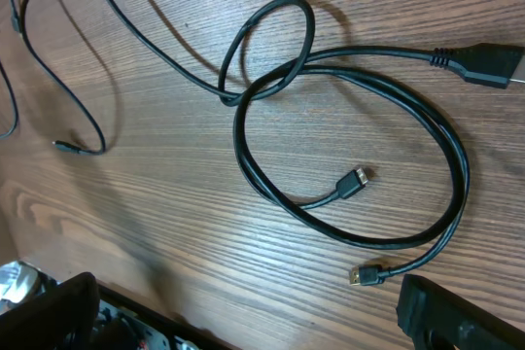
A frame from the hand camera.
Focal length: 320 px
How far off is the plug at (492, 64) from the hand's fingertips (cm)?
17.1
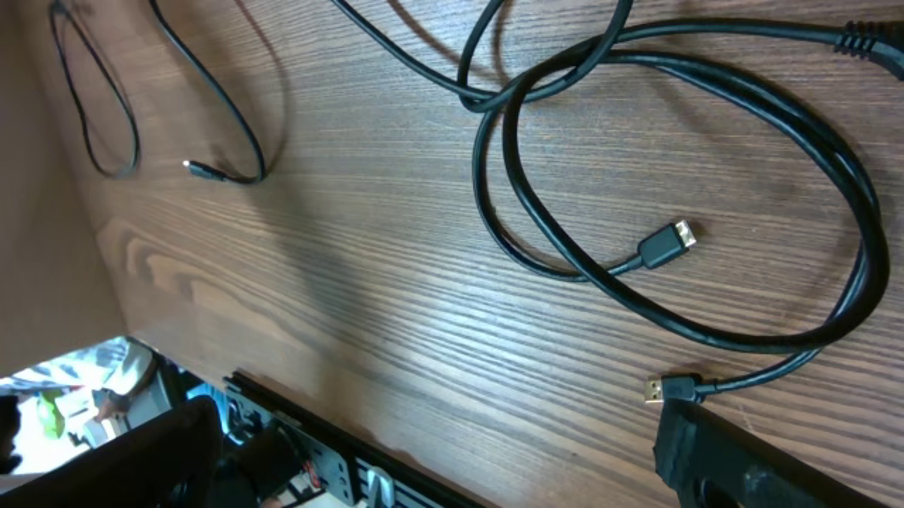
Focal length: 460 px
How far off is the plug at (870, 41) from the hand's fingertips (cm)?
18.8
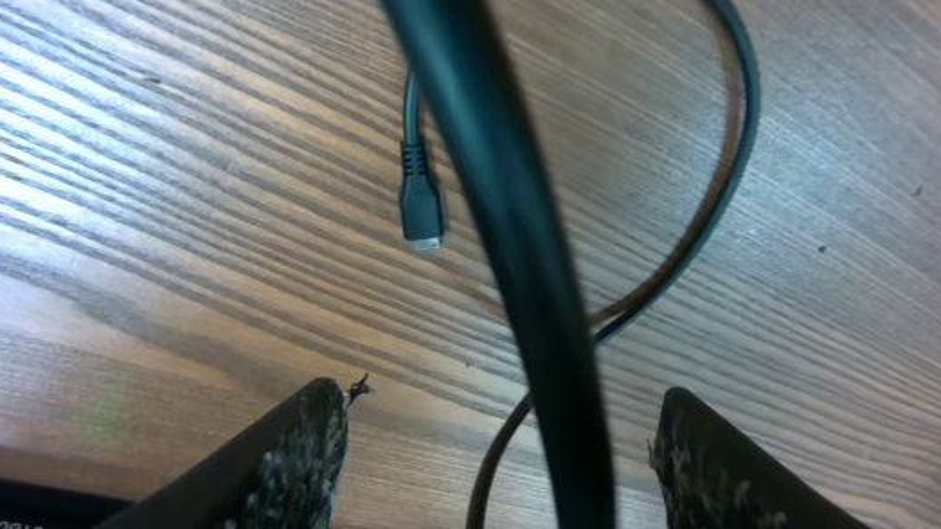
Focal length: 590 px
How far off is the plug from the hand's fingertips (cm)?
13.0
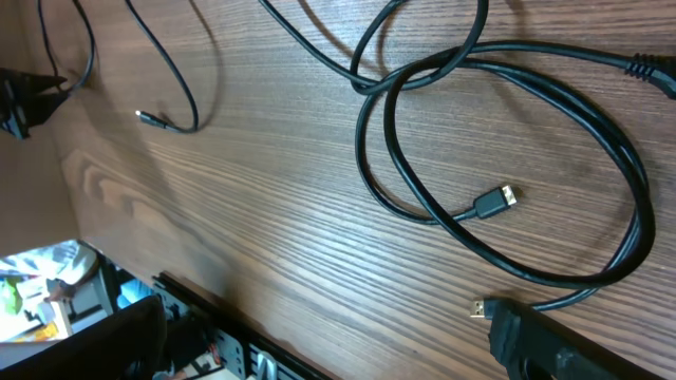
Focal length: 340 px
How far off is the plug at (651, 68) from the hand's fingertips (cm)?
18.8
